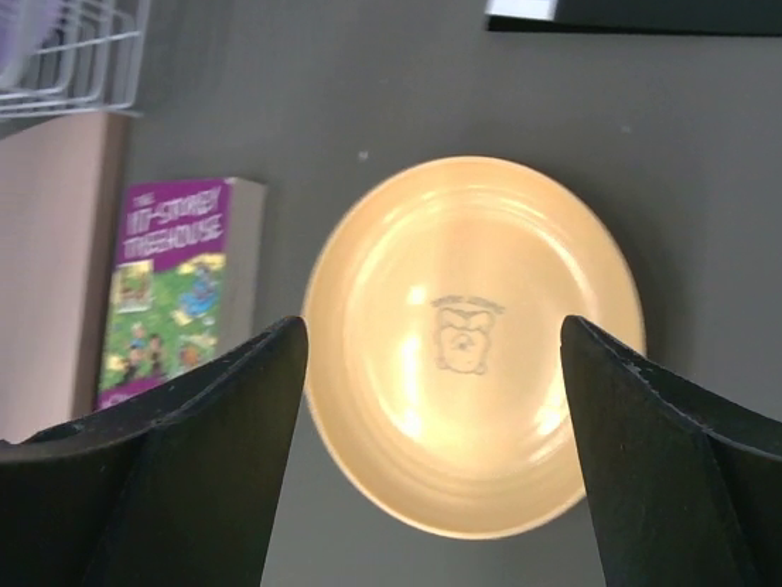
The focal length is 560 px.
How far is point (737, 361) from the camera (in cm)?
25.5
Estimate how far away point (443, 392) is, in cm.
31.4
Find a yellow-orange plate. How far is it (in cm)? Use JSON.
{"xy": [444, 283], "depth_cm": 32.2}
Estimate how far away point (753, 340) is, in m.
0.25
